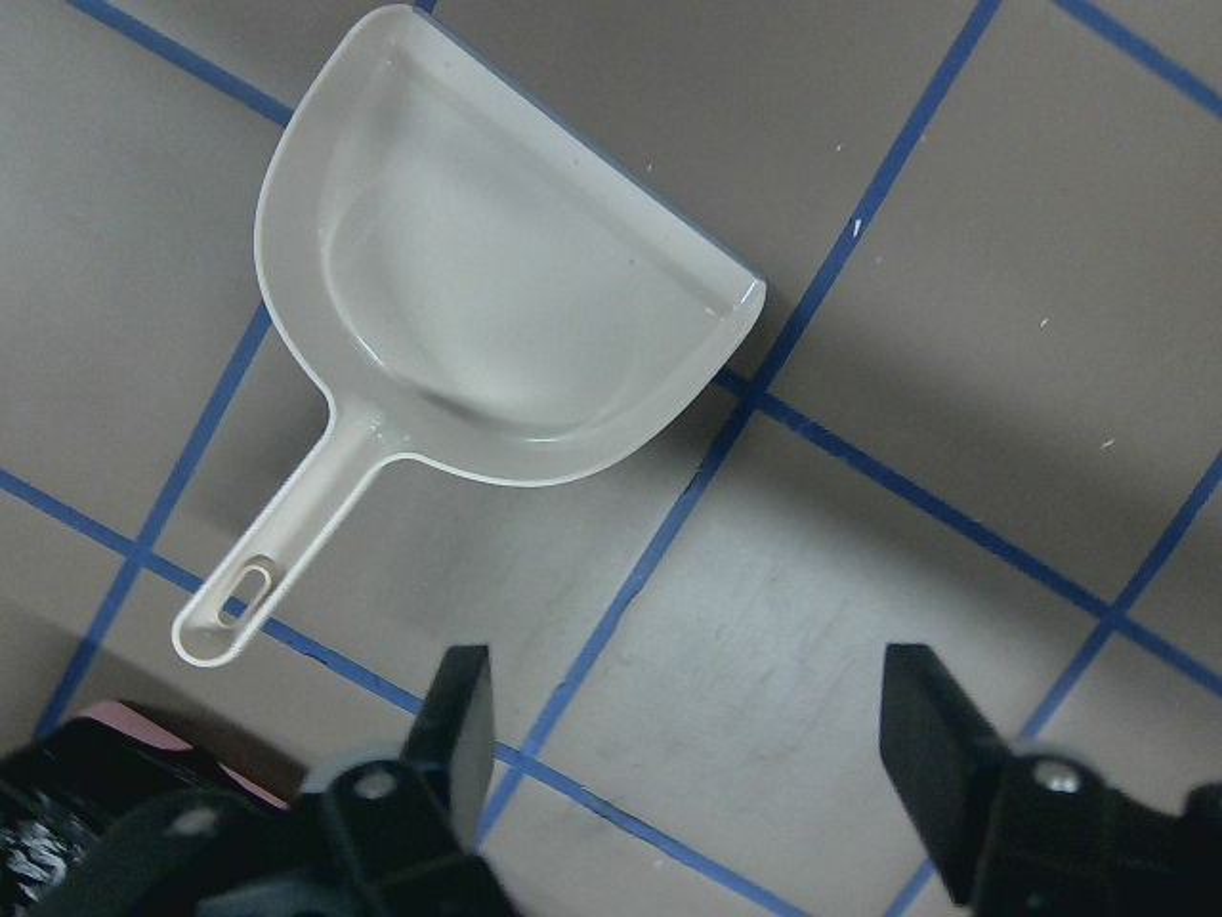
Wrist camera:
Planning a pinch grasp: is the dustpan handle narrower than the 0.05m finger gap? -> Yes
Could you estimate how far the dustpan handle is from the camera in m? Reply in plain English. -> The depth is 0.437m.
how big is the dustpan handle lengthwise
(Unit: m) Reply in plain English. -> I'd say 0.147m.
